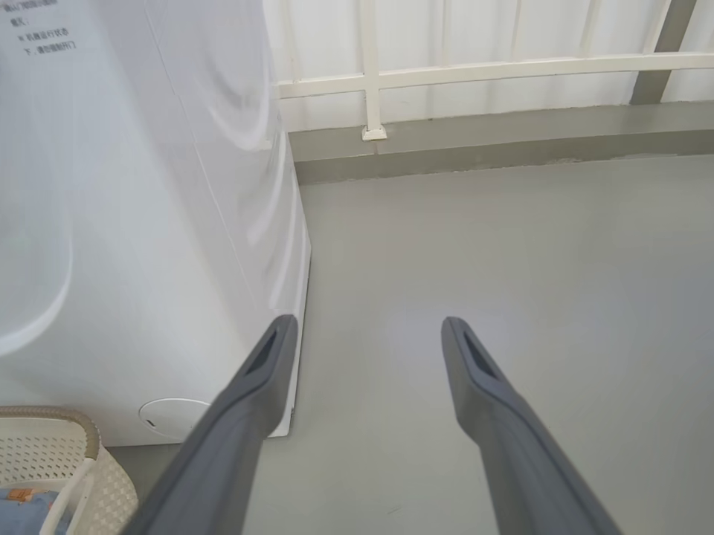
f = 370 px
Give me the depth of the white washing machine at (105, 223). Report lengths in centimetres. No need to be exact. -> 24 cm
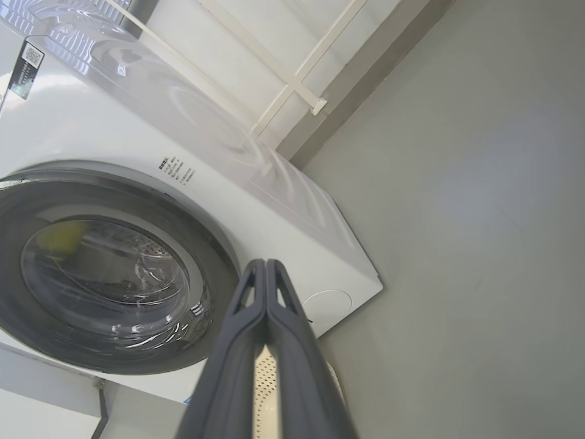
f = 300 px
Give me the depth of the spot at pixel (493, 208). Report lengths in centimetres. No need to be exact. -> 53 cm
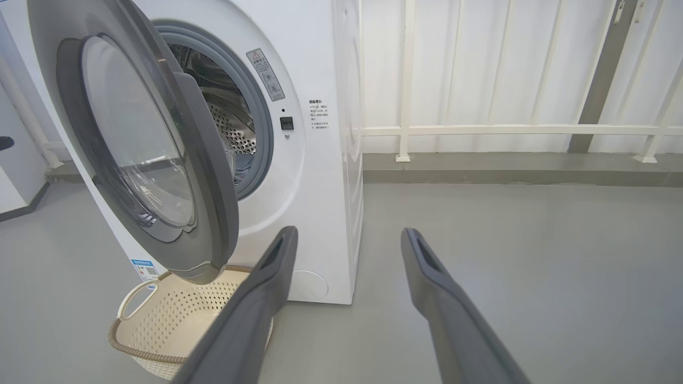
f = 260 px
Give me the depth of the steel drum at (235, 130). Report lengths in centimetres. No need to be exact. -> 75 cm
